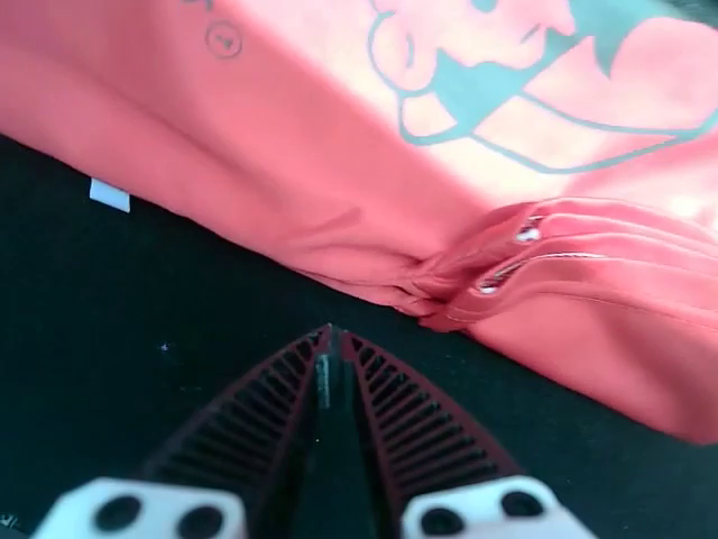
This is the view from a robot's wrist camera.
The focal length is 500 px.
Q: Tell me the distance between the camera and the point at 229,93. [mm] A rough figure will do. Tell me briefly.
A: About 157 mm.
Q: What is the distance between the camera and the point at 328,85 (mm)? A rough figure will do. Tell me briefly.
A: I'd estimate 157 mm.
Q: Less than 100 mm between the lens and the point at 417,310?
A: no
Q: Please compute the straight-line distance between the point at 417,310 and the point at 484,35. [mm] A rough figure will do. Tell me briefly.
A: Looks like 97 mm.
Q: Judging from the image, how far is the point at 348,508 from the point at 175,521 (mm)? A rough figure will do. Tell me briefly.
A: It's about 196 mm.
Q: depth check: the point at 60,186 beyond the point at 484,35?
A: yes
Q: the depth at the point at 175,521 (mm)? A rough figure will do. Tell me briefly.
A: It's 70 mm away.
Q: How much distance separates the camera from the point at 348,508 (mm)? A rough figure will do. Tell me briefly.
A: Its depth is about 247 mm.
